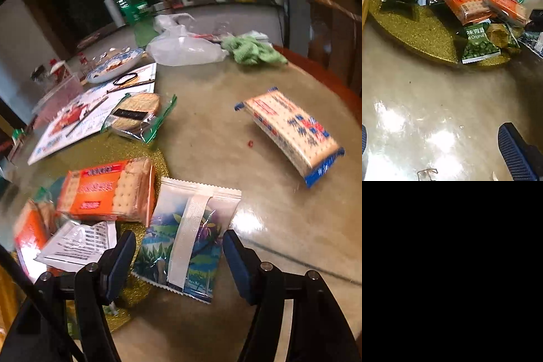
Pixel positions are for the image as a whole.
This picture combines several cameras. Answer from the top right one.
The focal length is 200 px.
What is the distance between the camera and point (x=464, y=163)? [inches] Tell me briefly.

Point (x=464, y=163) lies at roughly 8.8 inches from the camera.

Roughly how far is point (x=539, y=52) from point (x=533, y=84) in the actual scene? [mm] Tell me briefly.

Straight-line distance, point (x=539, y=52) to point (x=533, y=84): 55 millimetres.

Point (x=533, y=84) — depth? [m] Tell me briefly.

The camera sees point (x=533, y=84) at a depth of 0.328 metres.

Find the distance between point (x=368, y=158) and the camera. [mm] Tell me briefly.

Point (x=368, y=158) is at a depth of 186 millimetres.

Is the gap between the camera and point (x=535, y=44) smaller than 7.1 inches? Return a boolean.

False

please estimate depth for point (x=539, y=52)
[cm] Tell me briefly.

Seen from the camera, point (x=539, y=52) lies at a depth of 31.8 centimetres.

